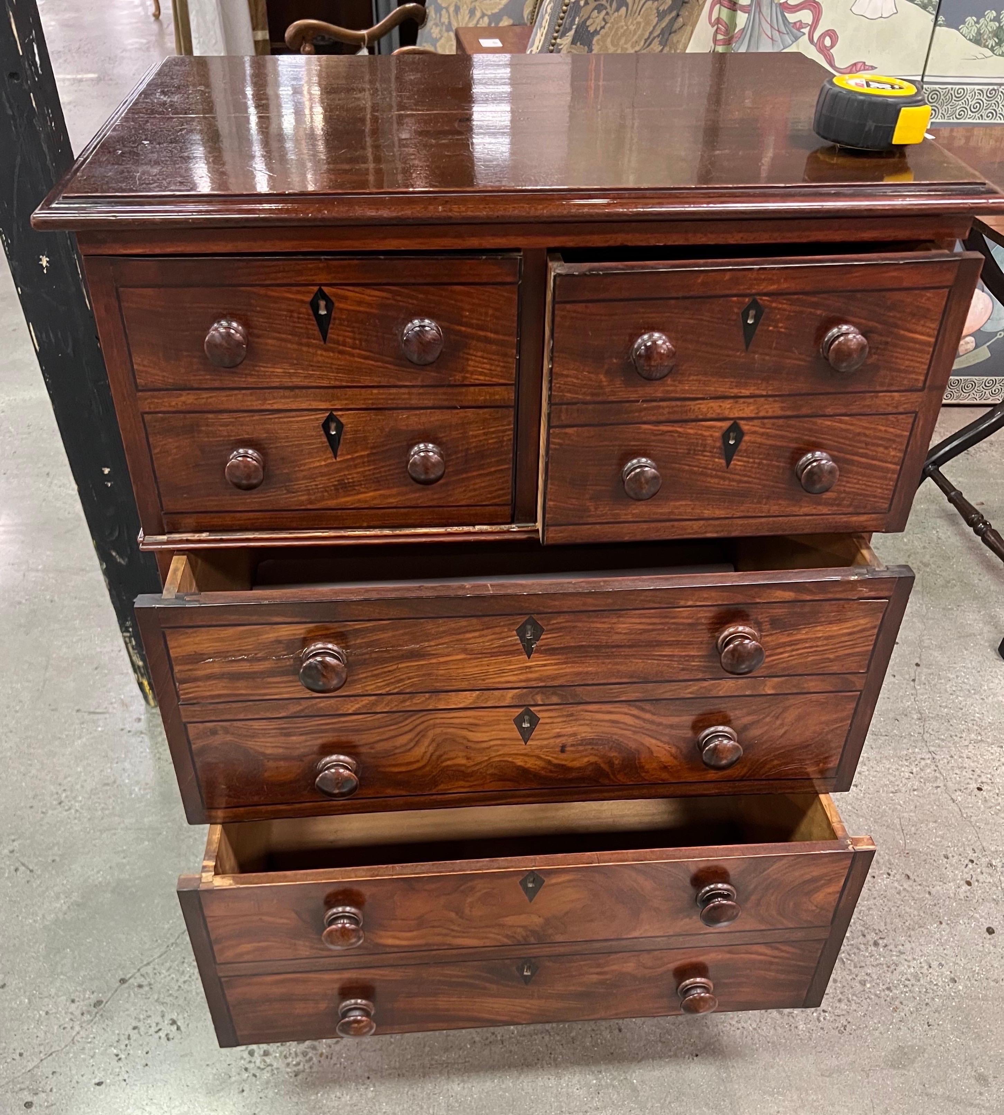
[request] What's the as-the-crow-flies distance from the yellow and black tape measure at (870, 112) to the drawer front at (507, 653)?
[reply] 0.48 m
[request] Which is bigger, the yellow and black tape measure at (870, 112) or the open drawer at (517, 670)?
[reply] The open drawer
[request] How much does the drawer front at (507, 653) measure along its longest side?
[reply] 0.54 m
